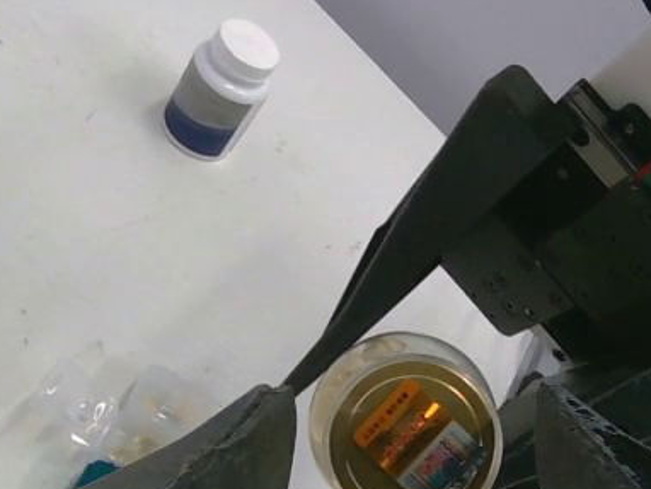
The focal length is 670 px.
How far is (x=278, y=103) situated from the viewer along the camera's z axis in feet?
1.790

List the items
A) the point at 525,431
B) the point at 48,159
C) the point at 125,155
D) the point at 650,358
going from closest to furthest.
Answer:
the point at 650,358 < the point at 525,431 < the point at 48,159 < the point at 125,155

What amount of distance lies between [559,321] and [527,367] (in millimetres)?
346

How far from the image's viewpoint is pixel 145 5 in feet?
1.719

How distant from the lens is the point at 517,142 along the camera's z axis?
0.151 m

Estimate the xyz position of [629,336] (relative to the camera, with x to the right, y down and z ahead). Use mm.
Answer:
(86, 26, 178)

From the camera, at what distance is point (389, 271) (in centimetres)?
18.3

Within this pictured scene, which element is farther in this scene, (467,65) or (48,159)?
(467,65)

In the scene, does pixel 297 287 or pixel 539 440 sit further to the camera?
pixel 297 287

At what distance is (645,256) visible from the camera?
15.8 centimetres

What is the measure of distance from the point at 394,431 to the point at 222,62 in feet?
1.064

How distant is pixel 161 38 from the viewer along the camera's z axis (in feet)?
1.688

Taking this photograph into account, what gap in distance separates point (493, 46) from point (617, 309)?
0.504 metres

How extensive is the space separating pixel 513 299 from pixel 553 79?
1.520 ft

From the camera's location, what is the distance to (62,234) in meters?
0.393

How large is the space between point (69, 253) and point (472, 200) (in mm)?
285

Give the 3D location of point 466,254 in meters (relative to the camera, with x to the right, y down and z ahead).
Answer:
(0.047, 0.003, 0.220)

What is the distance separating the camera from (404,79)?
689mm

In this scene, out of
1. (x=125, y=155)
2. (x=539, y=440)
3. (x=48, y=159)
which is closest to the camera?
(x=539, y=440)

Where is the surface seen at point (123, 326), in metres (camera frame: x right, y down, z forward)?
(-0.110, 0.046, 0.382)

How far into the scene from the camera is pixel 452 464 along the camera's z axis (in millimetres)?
140

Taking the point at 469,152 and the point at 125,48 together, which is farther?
the point at 125,48

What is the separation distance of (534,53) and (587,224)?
49.6 centimetres
